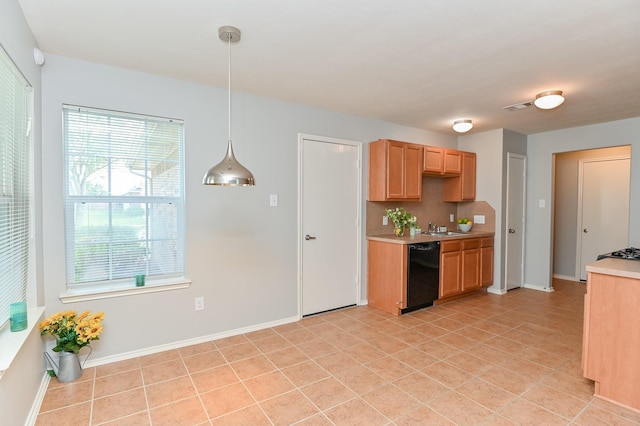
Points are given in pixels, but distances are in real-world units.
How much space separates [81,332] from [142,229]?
0.89 meters

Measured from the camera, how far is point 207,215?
313 centimetres

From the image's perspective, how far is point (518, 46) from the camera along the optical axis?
2.32 m

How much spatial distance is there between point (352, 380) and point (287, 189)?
6.54 ft

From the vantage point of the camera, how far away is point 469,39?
223 cm

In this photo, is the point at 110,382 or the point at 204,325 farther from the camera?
the point at 204,325

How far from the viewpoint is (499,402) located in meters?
2.21

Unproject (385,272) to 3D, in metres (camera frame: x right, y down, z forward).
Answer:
(0.81, 0.73, 4.09)

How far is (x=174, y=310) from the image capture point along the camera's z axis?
3008 millimetres

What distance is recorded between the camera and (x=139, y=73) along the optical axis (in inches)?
111

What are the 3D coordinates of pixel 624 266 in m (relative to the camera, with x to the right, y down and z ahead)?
(2.17, 0.38, 2.36)

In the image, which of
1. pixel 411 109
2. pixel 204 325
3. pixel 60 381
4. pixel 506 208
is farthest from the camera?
pixel 506 208

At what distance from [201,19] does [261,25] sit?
0.36 metres

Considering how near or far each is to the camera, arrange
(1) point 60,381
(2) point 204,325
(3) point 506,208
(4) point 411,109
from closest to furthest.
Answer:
(1) point 60,381 < (2) point 204,325 < (4) point 411,109 < (3) point 506,208

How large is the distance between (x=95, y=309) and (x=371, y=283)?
9.74 feet

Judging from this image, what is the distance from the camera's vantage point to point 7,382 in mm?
1653

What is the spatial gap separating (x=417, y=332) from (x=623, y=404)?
1.58 meters

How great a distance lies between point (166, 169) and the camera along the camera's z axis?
2977 mm

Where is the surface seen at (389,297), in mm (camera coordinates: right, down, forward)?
(845, 1027, 4027)

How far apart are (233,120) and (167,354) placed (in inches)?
88.1

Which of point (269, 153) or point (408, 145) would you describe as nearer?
point (269, 153)

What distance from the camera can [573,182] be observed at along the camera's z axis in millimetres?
5742

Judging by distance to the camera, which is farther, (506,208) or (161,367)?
(506,208)
